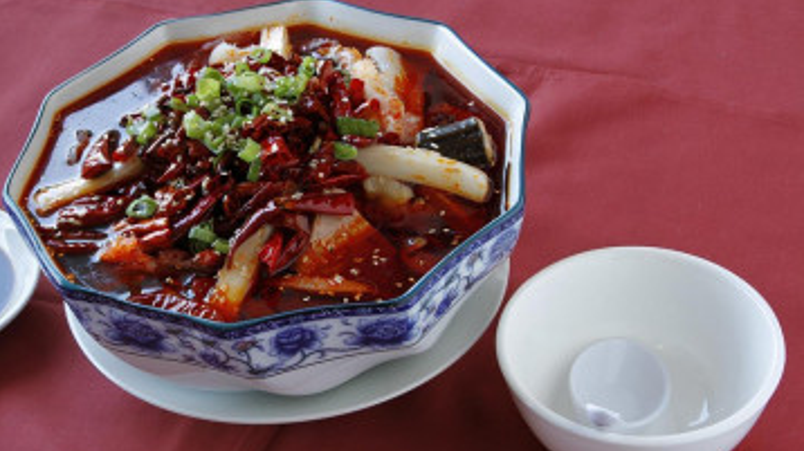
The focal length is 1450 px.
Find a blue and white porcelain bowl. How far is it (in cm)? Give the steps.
Position in the image: (304, 330)
Endpoints: (79, 317), (519, 146)
Size in pixels = sqrt((519 - 79)**2 + (317 - 146)**2) = 472 px
Real size ~ 18.8 cm
Distance from the camera = focal length * real size / size in pixels = 1450 * 18.8 / 472 = 57.8 cm
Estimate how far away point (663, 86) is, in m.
0.761
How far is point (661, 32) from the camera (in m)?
0.796
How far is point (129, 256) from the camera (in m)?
0.624
